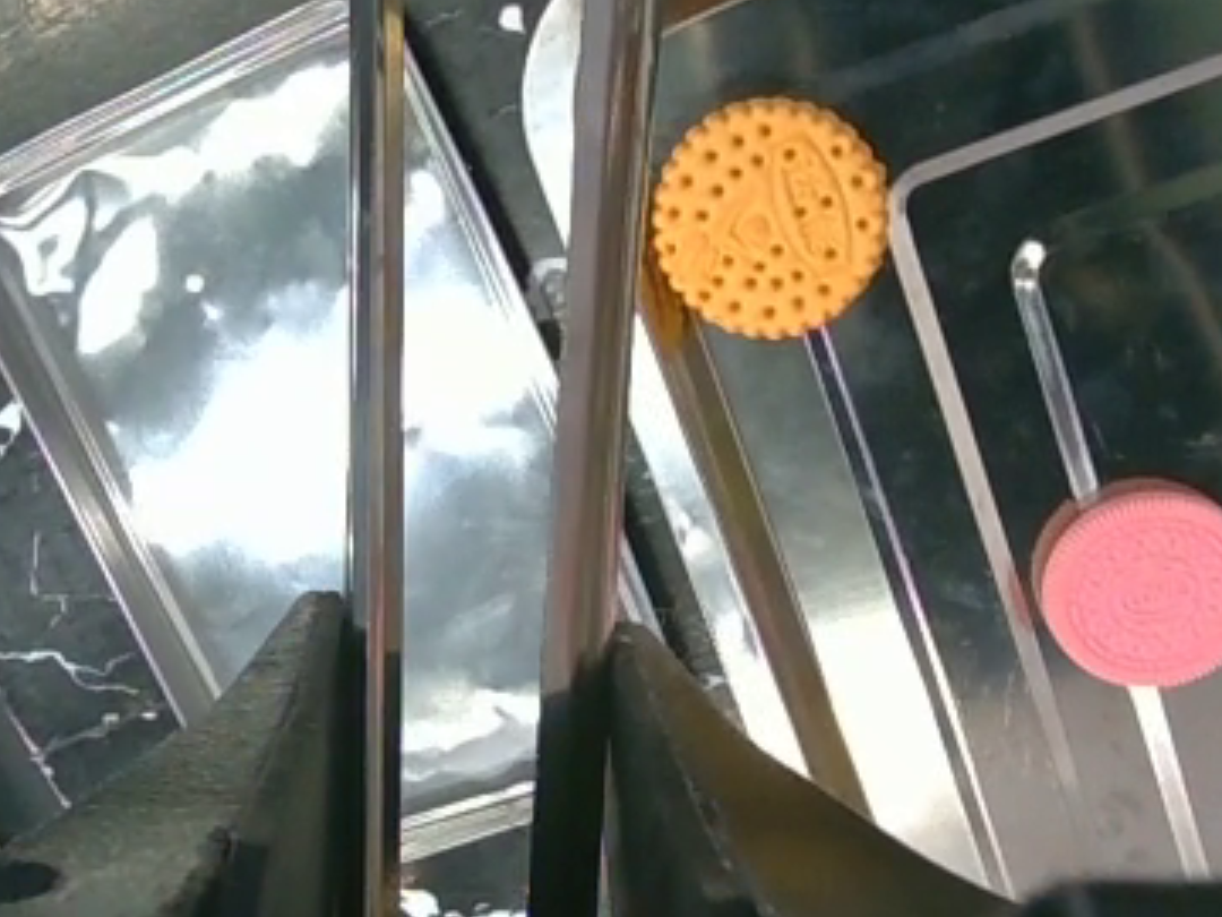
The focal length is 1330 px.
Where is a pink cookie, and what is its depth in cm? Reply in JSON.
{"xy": [1152, 589], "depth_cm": 28.5}
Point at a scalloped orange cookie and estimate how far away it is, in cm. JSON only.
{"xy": [768, 208], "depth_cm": 27.1}
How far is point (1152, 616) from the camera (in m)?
0.287
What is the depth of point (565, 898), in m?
0.123
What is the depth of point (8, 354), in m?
0.317
